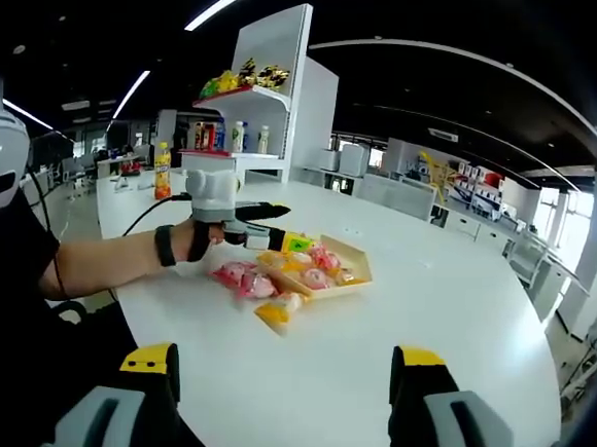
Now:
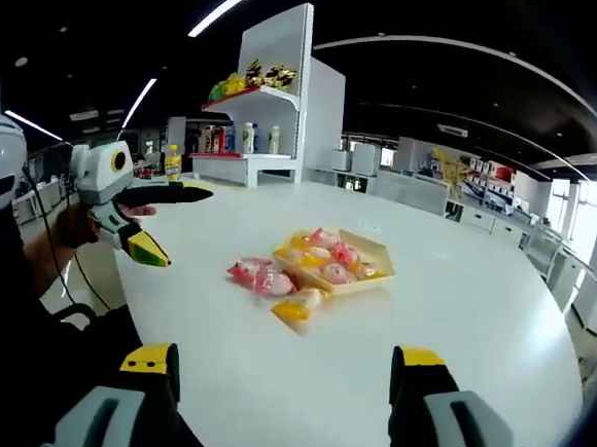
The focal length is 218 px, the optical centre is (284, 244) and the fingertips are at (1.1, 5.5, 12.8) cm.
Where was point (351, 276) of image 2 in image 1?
[330, 281]
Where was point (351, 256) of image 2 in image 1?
[331, 261]
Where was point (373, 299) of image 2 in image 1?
[350, 304]
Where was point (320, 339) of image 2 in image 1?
[300, 342]
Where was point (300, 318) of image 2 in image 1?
[280, 320]
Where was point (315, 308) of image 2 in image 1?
[294, 312]
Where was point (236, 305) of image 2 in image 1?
[222, 307]
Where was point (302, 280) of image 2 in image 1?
[283, 284]
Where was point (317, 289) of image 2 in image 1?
[297, 293]
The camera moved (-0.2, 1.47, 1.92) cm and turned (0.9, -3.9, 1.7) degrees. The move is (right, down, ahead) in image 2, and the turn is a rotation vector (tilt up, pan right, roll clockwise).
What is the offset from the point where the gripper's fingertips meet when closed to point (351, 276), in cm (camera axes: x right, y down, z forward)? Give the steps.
Same point in image 1: (330, 281)
Lens distortion: small
Corrected for the turn = (330, 281) rotated by (-0.9, 3.9, -1.7) degrees = (347, 284)
Parallax in y = 284 - 276 = 8 px, too small to triangulate
Estimated depth: about 32.4 cm
Right of the camera: about 10.4 cm
Down from the camera: about 5.1 cm
From the fingertips = (right, down, depth) - fingertips = (10.4, 5.1, 32.4) - (1.1, 5.5, 12.8) = (9.3, -0.4, 19.6) cm
If I closed now, would that point be between the fingertips? no
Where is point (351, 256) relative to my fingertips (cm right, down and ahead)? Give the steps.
Same point in image 1: (331, 261)
Lens distortion: small
Corrected for the turn = (331, 261) rotated by (-0.9, 3.9, -1.7) degrees = (347, 263)
Parallax in y = 263 - 256 = 7 px, too small to triangulate
Estimated depth: about 34.2 cm
Right of the camera: about 10.9 cm
Down from the camera: about 2.0 cm
From the fingertips = (right, down, depth) - fingertips = (10.9, 2.0, 34.2) - (1.1, 5.5, 12.8) = (9.8, -3.5, 21.4) cm
If I closed now, would that point be between the fingertips? no
